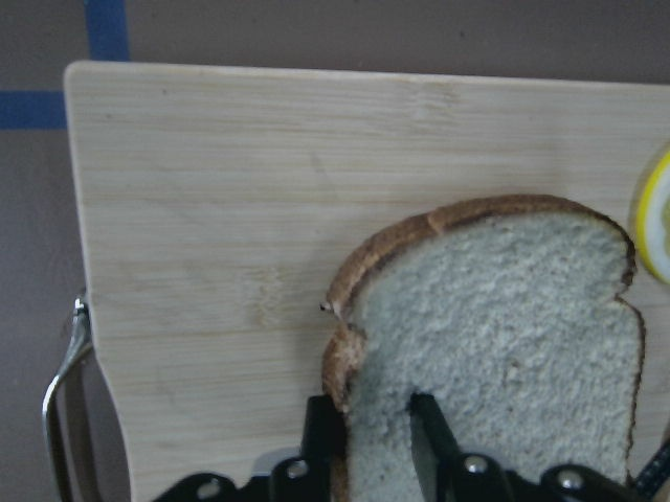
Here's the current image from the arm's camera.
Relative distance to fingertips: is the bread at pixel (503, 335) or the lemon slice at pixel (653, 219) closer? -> bread
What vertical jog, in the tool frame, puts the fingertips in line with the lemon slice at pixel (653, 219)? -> up 6.8 cm
